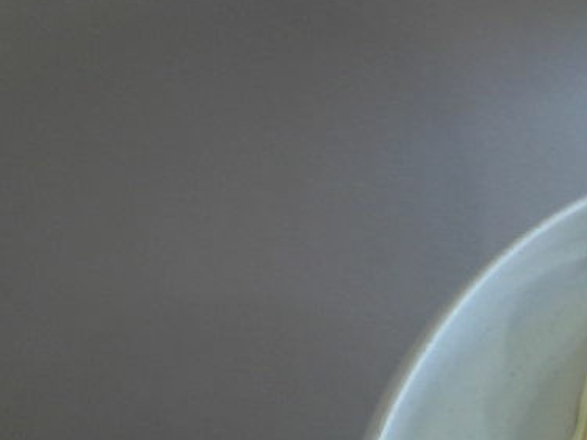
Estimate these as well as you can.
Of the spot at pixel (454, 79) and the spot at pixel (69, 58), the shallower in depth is the spot at pixel (69, 58).
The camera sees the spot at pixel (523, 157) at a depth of 29.5 centimeters.
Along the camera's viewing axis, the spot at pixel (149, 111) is 23.6 centimeters out.
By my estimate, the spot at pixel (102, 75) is 23.0 centimeters from the camera.
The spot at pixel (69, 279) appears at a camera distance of 22.4 centimeters.
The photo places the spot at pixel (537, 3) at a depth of 29.8 centimeters.
